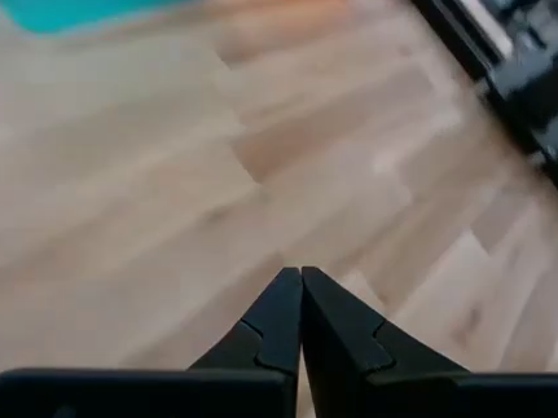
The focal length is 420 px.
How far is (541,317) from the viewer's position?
1.288 ft

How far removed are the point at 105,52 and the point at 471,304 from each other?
33.8 centimetres

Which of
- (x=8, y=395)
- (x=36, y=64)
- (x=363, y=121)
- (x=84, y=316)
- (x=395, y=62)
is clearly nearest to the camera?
(x=8, y=395)

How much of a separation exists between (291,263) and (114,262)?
112 millimetres

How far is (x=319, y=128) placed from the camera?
1.141 ft

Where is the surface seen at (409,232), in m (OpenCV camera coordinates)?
(0.108, 0.019, 0.349)

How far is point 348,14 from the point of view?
0.449 metres

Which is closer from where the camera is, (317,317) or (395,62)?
(317,317)

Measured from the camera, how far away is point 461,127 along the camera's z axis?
466 millimetres

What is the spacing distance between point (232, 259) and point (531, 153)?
43.2cm

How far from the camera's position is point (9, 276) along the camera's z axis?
0.192 metres

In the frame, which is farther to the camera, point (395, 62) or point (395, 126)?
point (395, 62)

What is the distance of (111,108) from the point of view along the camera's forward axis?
25.8 cm

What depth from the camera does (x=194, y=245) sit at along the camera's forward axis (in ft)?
0.811

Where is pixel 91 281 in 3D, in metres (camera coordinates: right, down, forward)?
(-0.096, 0.037, 0.210)

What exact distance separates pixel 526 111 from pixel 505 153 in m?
0.062

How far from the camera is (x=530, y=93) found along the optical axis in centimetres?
49.9

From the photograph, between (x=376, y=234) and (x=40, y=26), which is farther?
(x=376, y=234)

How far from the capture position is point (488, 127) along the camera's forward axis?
0.498 m

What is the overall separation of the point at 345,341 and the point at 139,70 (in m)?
0.264

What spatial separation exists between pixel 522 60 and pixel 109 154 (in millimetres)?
533

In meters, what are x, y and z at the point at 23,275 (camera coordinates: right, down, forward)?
(-0.122, 0.032, 0.195)

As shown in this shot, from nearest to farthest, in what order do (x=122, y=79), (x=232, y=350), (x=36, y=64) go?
(x=232, y=350), (x=36, y=64), (x=122, y=79)
